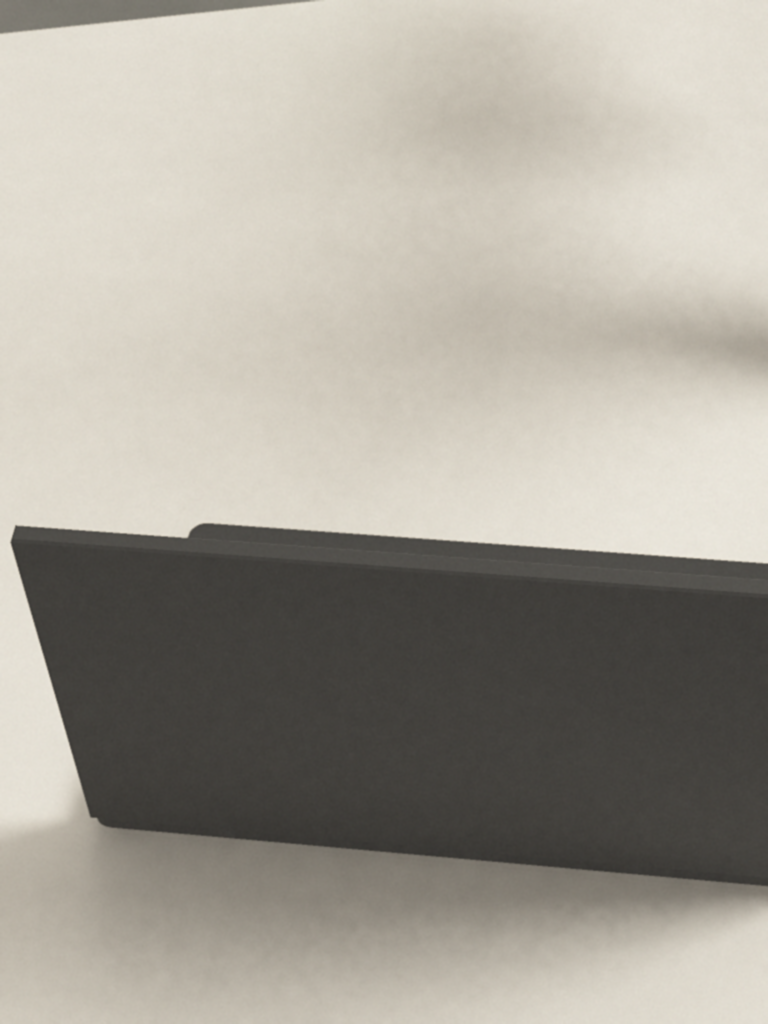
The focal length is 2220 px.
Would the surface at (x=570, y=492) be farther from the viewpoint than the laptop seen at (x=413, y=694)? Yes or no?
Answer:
yes
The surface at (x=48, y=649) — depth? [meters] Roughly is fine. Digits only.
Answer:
0.86
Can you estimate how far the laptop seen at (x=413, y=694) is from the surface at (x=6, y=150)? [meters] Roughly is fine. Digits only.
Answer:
0.75
